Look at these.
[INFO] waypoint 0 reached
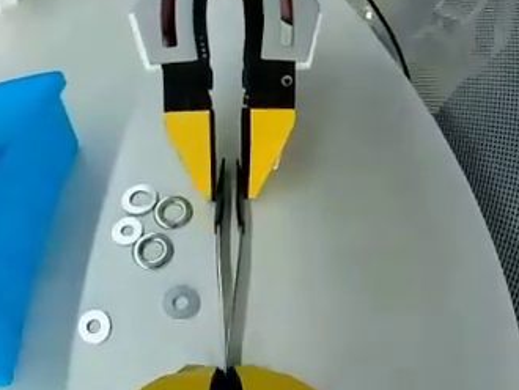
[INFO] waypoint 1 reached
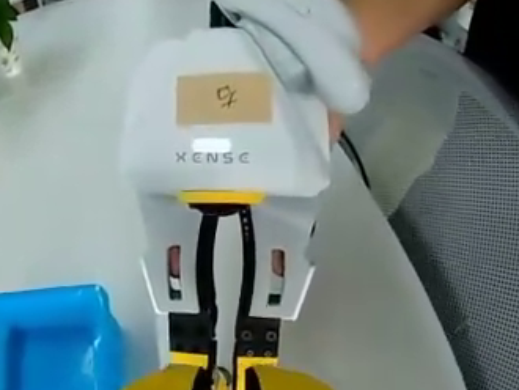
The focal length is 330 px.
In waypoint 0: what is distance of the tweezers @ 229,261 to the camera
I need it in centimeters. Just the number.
14.8
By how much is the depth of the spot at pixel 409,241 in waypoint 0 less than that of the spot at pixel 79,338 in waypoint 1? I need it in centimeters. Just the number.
5.0
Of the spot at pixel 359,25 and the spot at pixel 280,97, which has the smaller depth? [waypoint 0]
spot at pixel 280,97
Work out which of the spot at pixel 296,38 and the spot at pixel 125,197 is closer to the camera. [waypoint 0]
spot at pixel 296,38
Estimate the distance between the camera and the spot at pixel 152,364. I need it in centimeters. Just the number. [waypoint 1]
20.6
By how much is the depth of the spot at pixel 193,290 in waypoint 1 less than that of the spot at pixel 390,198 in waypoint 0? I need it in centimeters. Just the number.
2.4
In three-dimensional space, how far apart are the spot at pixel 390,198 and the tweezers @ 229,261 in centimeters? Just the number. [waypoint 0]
9.6
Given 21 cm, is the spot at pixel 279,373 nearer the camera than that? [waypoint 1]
Yes.
